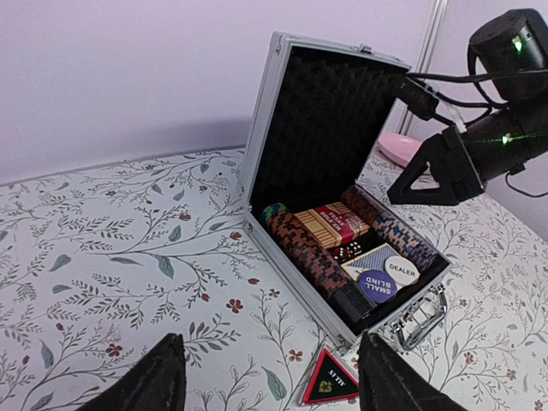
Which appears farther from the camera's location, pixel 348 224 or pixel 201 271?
pixel 348 224

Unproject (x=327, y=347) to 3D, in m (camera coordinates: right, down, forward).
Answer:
(0.055, 0.142, 0.256)

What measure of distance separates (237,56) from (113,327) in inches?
18.79

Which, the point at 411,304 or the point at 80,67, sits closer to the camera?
the point at 411,304

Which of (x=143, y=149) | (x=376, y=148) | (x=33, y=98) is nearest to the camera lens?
(x=33, y=98)

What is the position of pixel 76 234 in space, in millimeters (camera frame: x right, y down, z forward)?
(-246, 41, 312)

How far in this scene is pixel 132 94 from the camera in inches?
17.19

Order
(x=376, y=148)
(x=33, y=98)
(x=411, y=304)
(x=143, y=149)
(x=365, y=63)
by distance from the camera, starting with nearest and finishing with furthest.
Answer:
(x=411, y=304) < (x=365, y=63) < (x=33, y=98) < (x=143, y=149) < (x=376, y=148)

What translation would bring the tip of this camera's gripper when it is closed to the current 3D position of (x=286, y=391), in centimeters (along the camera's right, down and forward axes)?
(1.3, 11.1, 12.0)

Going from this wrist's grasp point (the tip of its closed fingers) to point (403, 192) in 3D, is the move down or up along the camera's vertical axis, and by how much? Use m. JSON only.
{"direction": "up", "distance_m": 0.061}

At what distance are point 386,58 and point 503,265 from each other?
408 mm

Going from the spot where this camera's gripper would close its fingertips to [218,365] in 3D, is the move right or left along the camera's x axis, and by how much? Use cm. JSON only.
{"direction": "left", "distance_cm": 4.6}

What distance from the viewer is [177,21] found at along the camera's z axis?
403 millimetres

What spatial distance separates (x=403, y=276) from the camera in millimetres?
309

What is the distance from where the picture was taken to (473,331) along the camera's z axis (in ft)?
0.92

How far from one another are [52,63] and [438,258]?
2.074ft

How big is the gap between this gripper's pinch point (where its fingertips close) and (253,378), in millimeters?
163

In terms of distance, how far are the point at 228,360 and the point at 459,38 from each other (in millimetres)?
941

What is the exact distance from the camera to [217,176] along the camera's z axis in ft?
1.55

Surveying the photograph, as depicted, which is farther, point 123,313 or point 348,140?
point 348,140

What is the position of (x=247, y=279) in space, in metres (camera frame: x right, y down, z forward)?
(-0.026, 0.086, 0.312)

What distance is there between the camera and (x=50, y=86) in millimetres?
349

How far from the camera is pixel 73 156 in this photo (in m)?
0.43

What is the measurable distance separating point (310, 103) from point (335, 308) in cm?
21.9

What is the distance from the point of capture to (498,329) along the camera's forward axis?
0.931 feet

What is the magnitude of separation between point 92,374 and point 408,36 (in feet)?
3.12

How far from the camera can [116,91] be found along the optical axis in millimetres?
418
